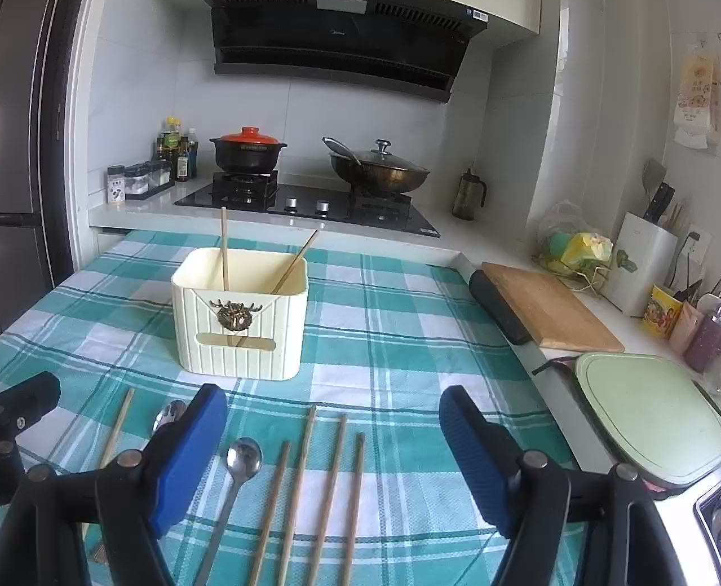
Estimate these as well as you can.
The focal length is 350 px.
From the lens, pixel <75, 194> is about 0.660 m away.
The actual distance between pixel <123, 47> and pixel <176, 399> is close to 1.048 m.
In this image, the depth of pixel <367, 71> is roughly 1.074 m.
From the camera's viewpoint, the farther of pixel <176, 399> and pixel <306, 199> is pixel <306, 199>.
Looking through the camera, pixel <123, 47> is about 0.654 m away.
